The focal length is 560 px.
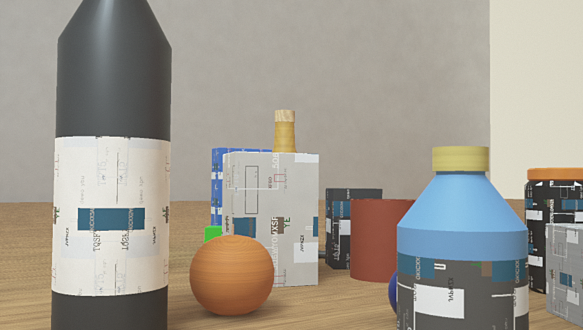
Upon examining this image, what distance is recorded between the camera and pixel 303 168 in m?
0.671

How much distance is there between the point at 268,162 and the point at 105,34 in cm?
28.8

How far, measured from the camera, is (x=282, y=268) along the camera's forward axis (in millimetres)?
659

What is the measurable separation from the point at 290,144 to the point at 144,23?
1.349ft

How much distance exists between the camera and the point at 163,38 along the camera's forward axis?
0.441 meters

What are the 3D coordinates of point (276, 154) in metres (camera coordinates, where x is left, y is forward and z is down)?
(0.018, 0.661, -0.013)

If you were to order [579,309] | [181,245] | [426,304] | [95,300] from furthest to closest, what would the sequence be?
[181,245] > [579,309] > [95,300] > [426,304]

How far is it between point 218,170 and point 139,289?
1.911 ft

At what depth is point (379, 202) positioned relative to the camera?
0.698m

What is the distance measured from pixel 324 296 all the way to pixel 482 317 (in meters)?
0.347

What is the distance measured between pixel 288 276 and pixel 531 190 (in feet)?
0.982

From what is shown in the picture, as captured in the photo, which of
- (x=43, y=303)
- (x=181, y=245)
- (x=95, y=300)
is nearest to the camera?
(x=95, y=300)

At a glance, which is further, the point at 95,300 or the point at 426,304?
the point at 95,300

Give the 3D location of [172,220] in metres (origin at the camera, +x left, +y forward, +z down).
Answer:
(0.398, 1.858, 0.185)

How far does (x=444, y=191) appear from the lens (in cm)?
29.2

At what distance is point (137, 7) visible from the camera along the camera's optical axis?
0.431 metres

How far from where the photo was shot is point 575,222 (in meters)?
0.610

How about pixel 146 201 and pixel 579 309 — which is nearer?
pixel 146 201

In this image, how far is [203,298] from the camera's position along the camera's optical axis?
49.4 centimetres

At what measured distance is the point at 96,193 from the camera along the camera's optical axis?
1.323ft

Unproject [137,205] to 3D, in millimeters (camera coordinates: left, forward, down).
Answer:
(115, 413, 30)

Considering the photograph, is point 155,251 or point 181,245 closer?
point 155,251

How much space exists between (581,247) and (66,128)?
0.434 metres
